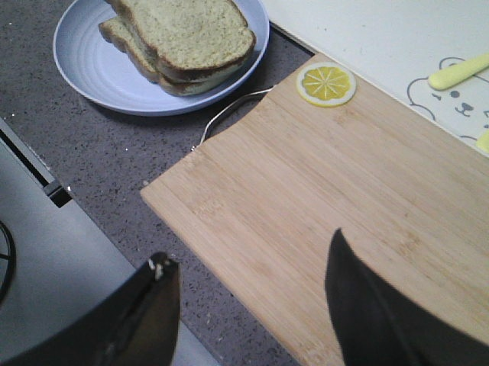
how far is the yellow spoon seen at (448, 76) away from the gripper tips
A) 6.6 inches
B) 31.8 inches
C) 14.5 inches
C) 14.5 inches
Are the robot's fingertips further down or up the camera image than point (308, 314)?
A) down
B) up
B) up
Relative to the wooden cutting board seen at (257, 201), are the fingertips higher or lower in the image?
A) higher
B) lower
B) lower
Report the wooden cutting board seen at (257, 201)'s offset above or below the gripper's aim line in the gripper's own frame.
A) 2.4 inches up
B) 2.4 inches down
B) 2.4 inches down
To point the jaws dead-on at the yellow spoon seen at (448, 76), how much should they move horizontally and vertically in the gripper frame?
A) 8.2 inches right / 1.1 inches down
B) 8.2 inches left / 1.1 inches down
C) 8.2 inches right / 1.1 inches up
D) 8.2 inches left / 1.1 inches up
C) 8.2 inches right / 1.1 inches up
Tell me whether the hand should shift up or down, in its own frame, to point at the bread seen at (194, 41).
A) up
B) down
A) up
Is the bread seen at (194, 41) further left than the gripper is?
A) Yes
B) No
A) Yes
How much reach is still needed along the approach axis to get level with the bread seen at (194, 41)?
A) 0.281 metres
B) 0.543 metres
A) 0.281 metres
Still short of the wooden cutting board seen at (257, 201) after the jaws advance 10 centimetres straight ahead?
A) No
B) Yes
B) Yes
